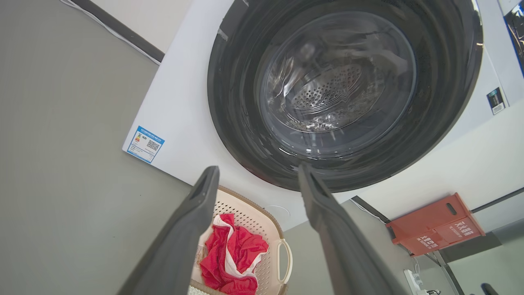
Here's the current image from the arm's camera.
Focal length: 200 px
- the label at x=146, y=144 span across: 71 mm
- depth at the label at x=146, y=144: 552 mm
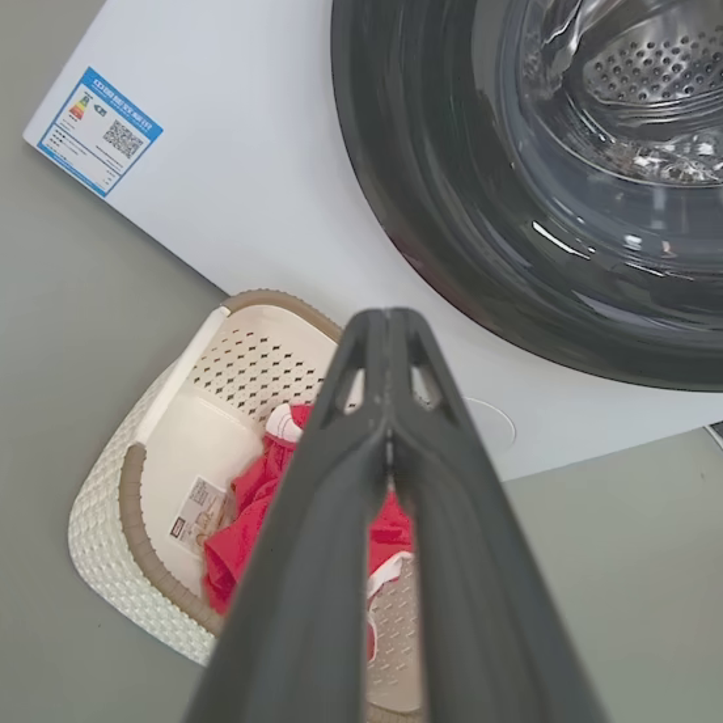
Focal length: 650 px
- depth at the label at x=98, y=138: 544 mm
